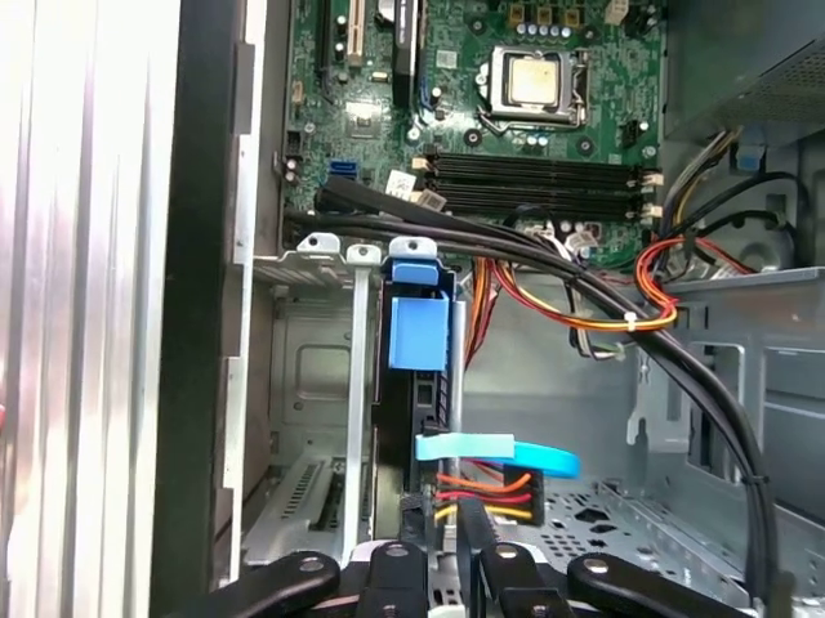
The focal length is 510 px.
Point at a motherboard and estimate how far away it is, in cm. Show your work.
Pixel: (471, 108)
Edges: (288, 111), (658, 136)
Span in pixels = sqrt((658 - 288)**2 + (136 - 111)**2) = 371 px
Real span ~ 24.6 cm
Distance = focal length * real span / span in pixels = 510 * 24.6 / 371 = 33.8 cm
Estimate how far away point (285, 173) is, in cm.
32.1
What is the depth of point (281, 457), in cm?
33.1
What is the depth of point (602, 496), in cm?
33.1
